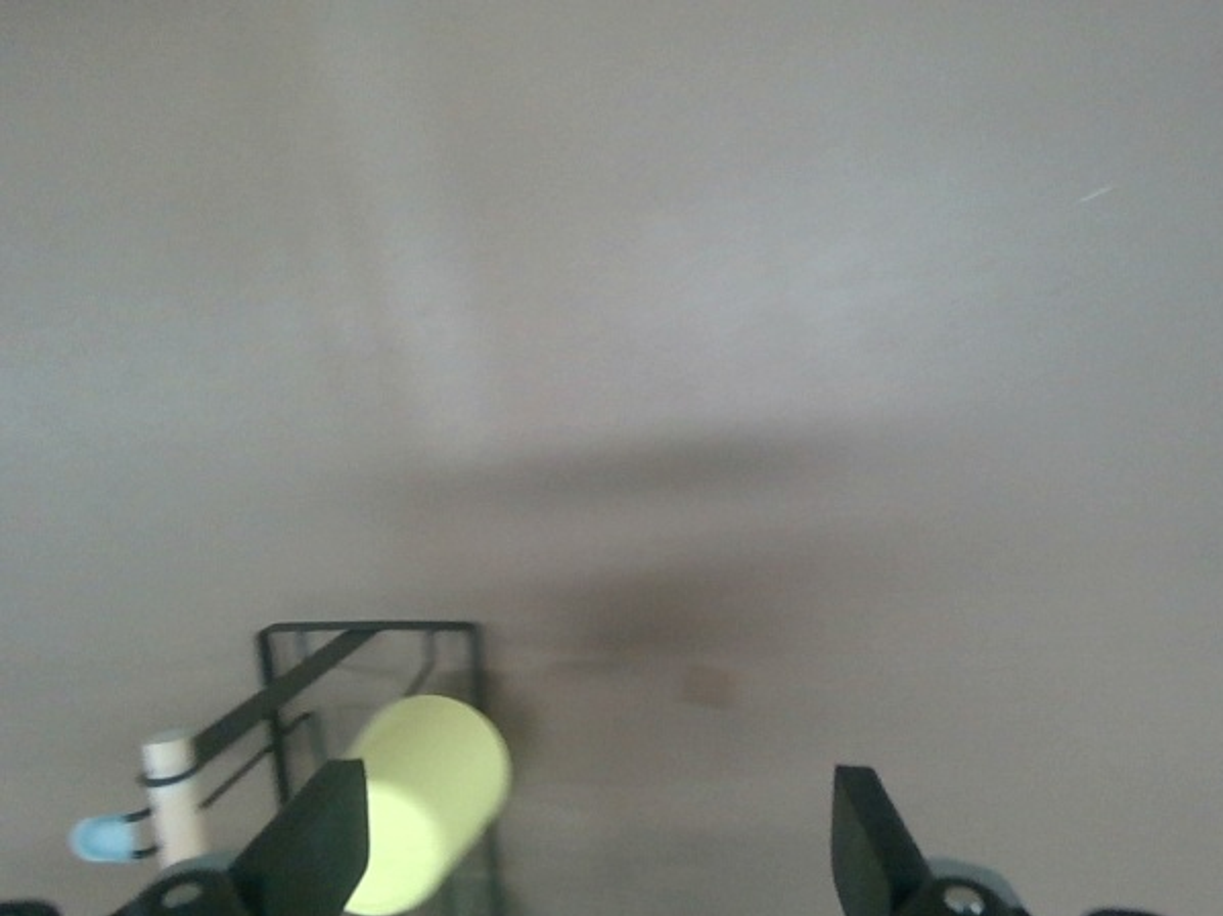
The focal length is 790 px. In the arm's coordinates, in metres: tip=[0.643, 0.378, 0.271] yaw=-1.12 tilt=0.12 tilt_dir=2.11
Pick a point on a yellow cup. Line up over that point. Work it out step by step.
Yellow cup: pixel (434, 755)
Going straight down, the gripper lands at: (692, 539)
Gap right in the image ≈ -0.110 m
Gap up in the image ≈ -0.080 m
Image right, in the arm's axes = (cos(yaw), sin(yaw)) = (cos(-1.12), sin(-1.12)) = (0.436, -0.900)
Image up, in the arm's axes = (-sin(yaw), cos(yaw)) = (0.900, 0.436)
Move = gap right × image right + gap up × image up = -0.110 × (0.436, -0.900) + (-0.080) × (0.900, 0.436) = (-0.120, 0.064) m
Goal = tip + move = (0.643, 0.378) + (-0.120, 0.064) = (0.523, 0.442) m
Distance to move = √((-0.120)² + 0.064²) = 0.136 m
Lined up to begin with (within 0.02 m)? 0.136 ≥ 0.02, so no
